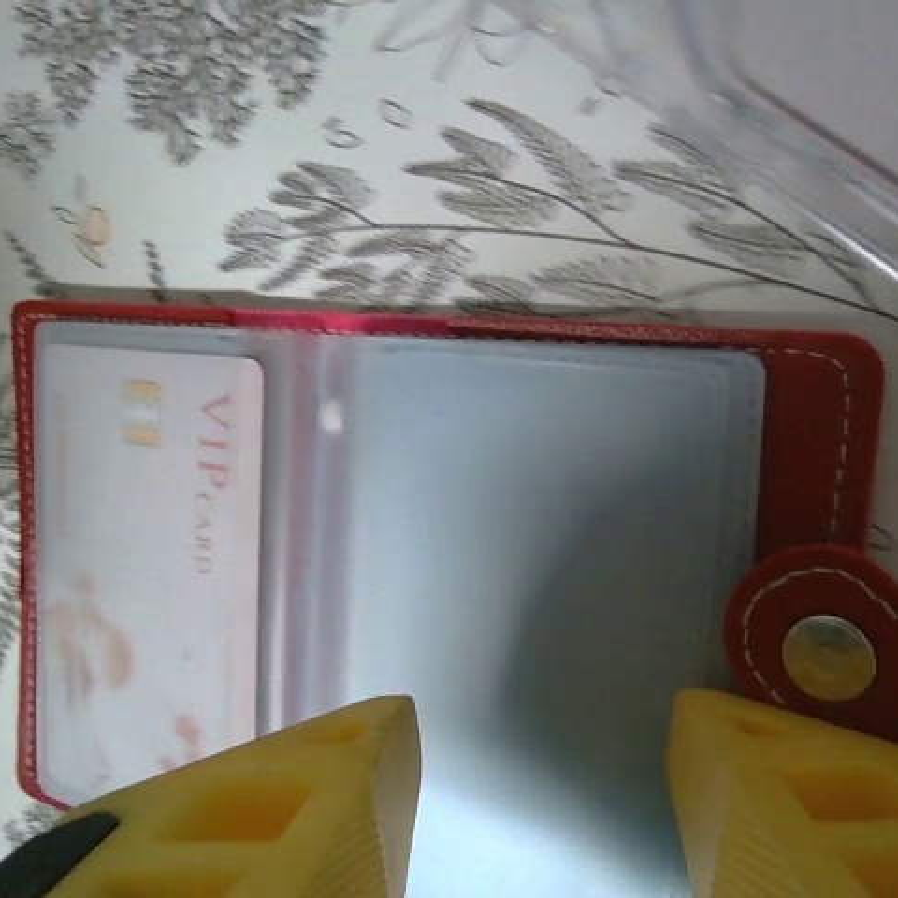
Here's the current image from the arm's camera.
Q1. is the card to the right of the robot's gripper?
A1. no

Q2. The card is the target. Which way does the wallet have to move in the image to reach it, right or left?
A2. left

Q3. Would the gripper fingertips undershoot the card given a forward move of 3 inches?
A3. no

